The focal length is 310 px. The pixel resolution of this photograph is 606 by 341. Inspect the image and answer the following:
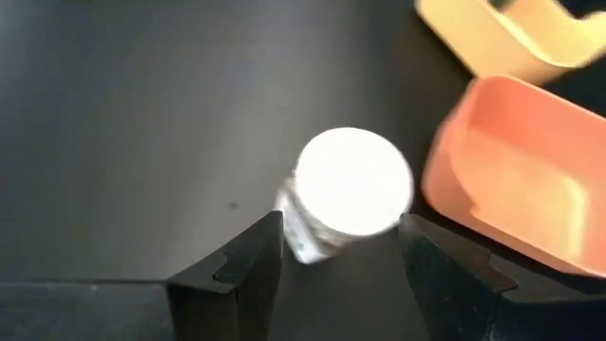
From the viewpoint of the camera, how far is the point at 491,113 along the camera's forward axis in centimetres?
24.4

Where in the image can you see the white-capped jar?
(352, 185)

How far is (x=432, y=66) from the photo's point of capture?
29.1cm

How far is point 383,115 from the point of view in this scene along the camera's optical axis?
0.264 meters

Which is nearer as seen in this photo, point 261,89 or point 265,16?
point 261,89

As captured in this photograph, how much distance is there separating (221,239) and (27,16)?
238mm

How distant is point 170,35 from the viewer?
0.257m

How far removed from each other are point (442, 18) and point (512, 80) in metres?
0.102

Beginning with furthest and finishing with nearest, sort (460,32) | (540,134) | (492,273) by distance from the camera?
(460,32) > (540,134) > (492,273)

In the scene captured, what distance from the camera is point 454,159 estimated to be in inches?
7.49

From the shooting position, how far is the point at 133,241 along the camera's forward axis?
200mm

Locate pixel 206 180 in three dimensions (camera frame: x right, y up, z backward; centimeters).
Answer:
(-7.1, -0.5, -22.1)

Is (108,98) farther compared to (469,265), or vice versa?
(108,98)

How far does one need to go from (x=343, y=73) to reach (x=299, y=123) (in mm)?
66

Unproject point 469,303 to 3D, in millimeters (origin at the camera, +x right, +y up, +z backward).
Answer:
(36, -28, -66)

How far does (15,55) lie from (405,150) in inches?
12.27

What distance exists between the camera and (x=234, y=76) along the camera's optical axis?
0.254m

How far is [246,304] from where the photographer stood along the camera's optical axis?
0.065m
